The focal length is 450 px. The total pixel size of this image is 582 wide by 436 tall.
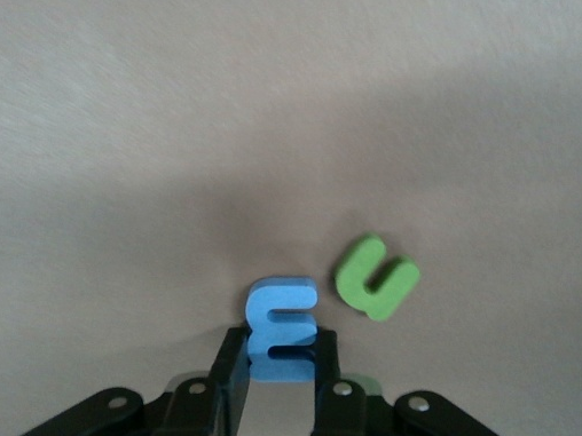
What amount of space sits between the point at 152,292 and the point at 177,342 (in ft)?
0.069

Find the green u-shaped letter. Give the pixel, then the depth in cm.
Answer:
[374, 277], 15.4 cm

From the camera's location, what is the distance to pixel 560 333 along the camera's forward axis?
159 millimetres

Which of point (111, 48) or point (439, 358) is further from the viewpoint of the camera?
point (439, 358)

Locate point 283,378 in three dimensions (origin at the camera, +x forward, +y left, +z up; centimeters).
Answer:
(15.6, 0.2, -5.6)

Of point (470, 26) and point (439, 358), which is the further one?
point (439, 358)

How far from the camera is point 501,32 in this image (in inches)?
5.32

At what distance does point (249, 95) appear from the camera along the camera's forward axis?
0.469 feet

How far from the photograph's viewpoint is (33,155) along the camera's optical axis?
15.0cm

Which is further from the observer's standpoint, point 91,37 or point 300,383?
point 300,383

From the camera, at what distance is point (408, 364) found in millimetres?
164

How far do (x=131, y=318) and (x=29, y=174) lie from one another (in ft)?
0.199

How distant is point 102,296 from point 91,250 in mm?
18

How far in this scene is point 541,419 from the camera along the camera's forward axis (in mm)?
167

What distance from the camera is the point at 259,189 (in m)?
0.150

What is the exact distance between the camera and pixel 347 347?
0.163 meters

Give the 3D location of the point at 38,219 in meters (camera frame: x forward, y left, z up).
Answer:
(0.155, 0.087, 0.000)

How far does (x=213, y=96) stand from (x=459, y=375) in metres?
0.133
